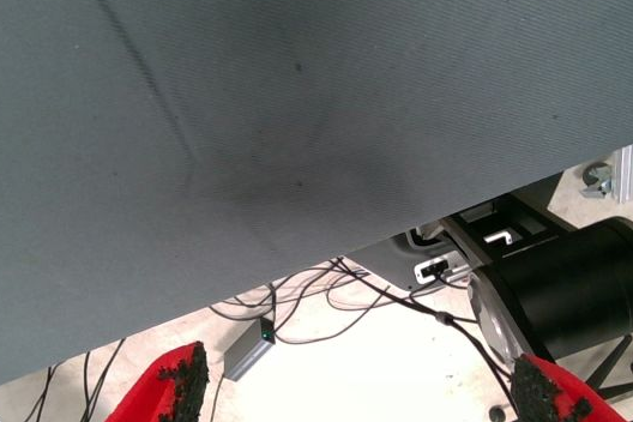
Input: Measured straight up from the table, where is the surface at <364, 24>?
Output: 0 mm
